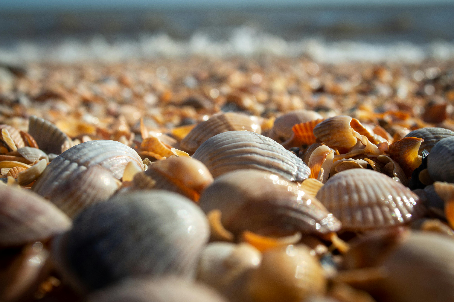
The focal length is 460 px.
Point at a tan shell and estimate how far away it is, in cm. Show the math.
Pixel: (266, 205)
Opposite edges: (205, 191), (339, 224)
Size in the image = sqrt((339 - 205)^2 + (224 - 191)^2) = 138 px
Actual size ≈ 3.1 cm
Depth = focal length * actual size / size in the image = 460 * 3.1 / 138 = 10.3 cm
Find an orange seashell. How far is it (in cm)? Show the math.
Pixel: (406, 153)
Opposite edges: (403, 138), (411, 176)
Size in the image = sqrt((411 - 403)^2 + (176 - 138)^2) = 39 px
Actual size ≈ 1.2 cm
Depth = focal length * actual size / size in the image = 460 * 1.2 / 39 = 14.2 cm
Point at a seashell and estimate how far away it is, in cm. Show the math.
Pixel: (136, 228)
Opposite edges: (56, 256), (207, 222)
Size in the image = sqrt((207 - 56)^2 + (256 - 222)^2) = 155 px
Actual size ≈ 3.0 cm
Depth = focal length * actual size / size in the image = 460 * 3.0 / 155 = 8.9 cm
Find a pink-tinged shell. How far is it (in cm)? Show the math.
Pixel: (369, 200)
Opposite edges: (318, 191), (424, 210)
Size in the image = sqrt((424 - 318)^2 + (210 - 191)^2) = 108 px
Actual size ≈ 2.6 cm
Depth = focal length * actual size / size in the image = 460 * 2.6 / 108 = 11.1 cm
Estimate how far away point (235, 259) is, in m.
0.088
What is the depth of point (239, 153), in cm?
12.2
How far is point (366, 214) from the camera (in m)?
0.108
